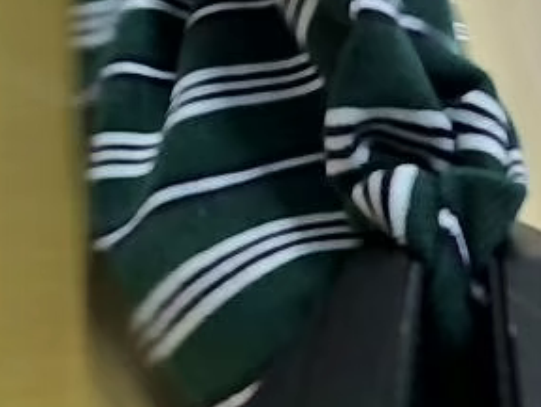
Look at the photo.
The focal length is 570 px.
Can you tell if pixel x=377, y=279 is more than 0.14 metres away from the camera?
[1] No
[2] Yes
[1] No
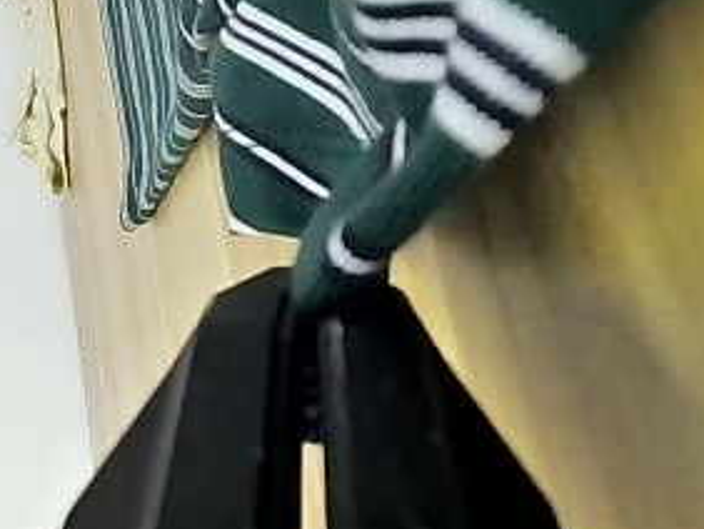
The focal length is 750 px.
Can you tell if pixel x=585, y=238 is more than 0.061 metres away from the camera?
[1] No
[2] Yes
[2] Yes
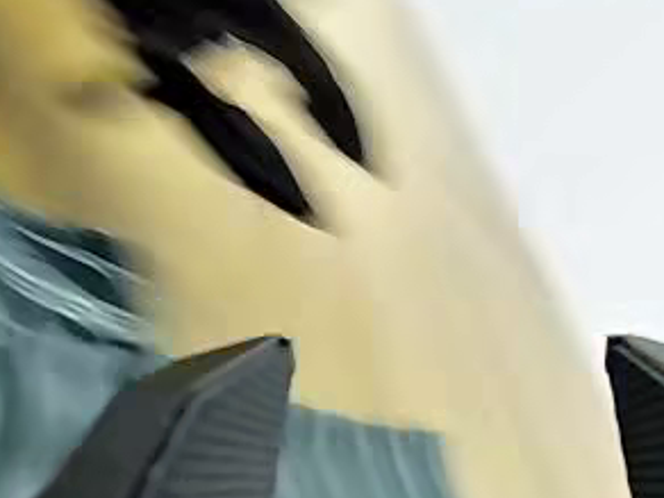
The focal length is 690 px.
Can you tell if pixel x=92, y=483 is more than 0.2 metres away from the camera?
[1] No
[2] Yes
[1] No
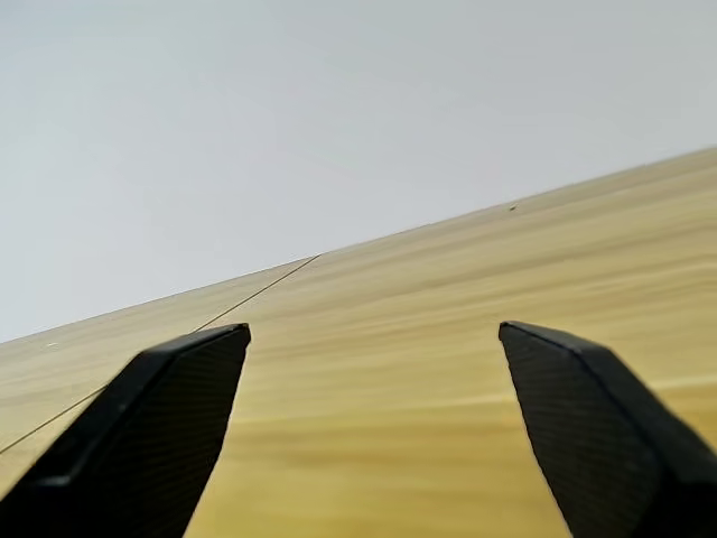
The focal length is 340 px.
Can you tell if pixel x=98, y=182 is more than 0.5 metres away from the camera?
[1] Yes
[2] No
[1] Yes
